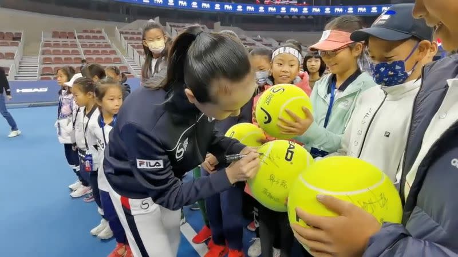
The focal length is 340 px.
which one is more distant the child in white jacket @ column 393, row 91 or point column 354, row 91
=> point column 354, row 91
What's the z-distance of the blue face mask @ column 391, row 71 from the camera? Use inches.
=> approximately 32.3 in
depth from camera for point column 408, row 84
Use inches.
=> approximately 33.0 in
Need depth of point column 147, row 98 from the camera. Use inches.
=> approximately 33.2 in
Give me the range from the camera to point column 240, row 70. Use inches.
=> approximately 30.0 in
Checking: how far is the child in white jacket @ column 393, row 91 from the blue face mask @ column 391, row 71? Use inches.
=> approximately 2.5 in
